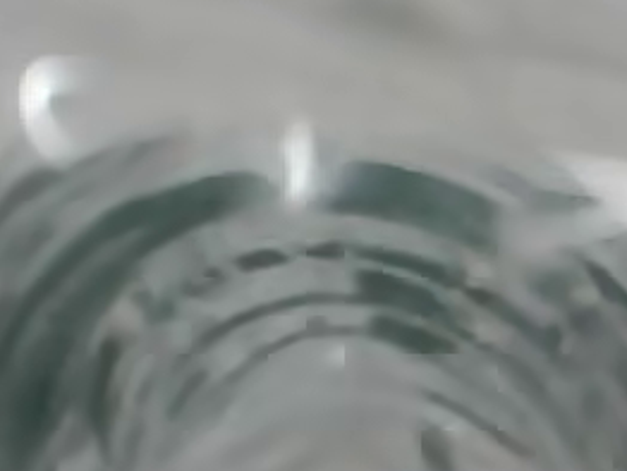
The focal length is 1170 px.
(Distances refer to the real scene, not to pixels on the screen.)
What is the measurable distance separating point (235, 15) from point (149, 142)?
0.053 meters

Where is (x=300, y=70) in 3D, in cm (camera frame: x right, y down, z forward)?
(-0.4, -4.6, 32.6)

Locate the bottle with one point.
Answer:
(345, 288)

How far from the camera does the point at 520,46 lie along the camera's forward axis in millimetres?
350

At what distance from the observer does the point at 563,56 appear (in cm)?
35.3

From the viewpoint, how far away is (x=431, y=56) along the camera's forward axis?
0.341m

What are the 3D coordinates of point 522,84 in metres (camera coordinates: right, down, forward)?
(0.062, -0.045, 0.346)

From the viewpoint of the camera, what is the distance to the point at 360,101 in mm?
325

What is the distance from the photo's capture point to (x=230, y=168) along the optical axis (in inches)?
11.70

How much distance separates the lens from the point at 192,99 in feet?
1.027

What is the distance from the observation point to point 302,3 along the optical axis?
1.107ft

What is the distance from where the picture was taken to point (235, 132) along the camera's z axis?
30.7cm
